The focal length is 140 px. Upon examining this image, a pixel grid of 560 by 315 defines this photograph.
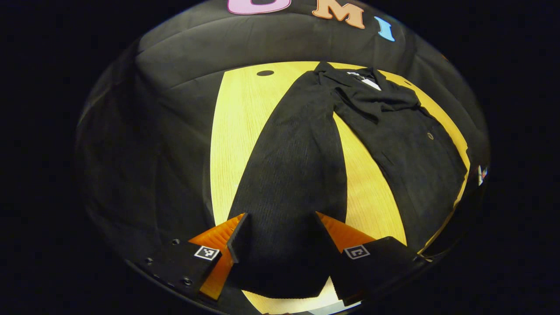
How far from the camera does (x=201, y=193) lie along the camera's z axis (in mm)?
703

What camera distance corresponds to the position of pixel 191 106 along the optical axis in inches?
20.59

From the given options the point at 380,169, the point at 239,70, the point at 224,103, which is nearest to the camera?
the point at 380,169

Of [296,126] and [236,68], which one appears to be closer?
[296,126]

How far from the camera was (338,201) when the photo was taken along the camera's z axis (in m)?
0.152

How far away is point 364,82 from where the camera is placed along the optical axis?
30.9 cm

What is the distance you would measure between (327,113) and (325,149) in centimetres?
8.6

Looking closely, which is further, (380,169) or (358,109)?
(358,109)

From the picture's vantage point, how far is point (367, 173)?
0.555 feet

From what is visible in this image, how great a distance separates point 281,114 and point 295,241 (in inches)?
8.47

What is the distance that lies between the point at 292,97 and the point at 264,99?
6.1 cm

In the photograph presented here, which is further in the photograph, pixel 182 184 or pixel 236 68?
pixel 182 184

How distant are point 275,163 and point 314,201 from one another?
0.073 meters

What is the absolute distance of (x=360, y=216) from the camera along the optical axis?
140 mm

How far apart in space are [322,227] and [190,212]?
0.712m

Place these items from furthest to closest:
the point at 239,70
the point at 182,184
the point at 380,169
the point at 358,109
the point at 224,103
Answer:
1. the point at 182,184
2. the point at 239,70
3. the point at 224,103
4. the point at 358,109
5. the point at 380,169

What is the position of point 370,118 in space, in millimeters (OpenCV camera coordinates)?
(178, -91, 216)

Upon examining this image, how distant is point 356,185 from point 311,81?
287 millimetres

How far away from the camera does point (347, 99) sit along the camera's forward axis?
23.5 cm

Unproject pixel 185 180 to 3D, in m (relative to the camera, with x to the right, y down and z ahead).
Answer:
(-0.500, 0.130, 0.609)

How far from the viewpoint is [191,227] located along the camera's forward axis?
0.508 m

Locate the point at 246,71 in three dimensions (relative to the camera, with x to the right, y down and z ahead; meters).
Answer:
(-0.115, -0.348, 0.382)

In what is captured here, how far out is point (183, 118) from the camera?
55.7 centimetres
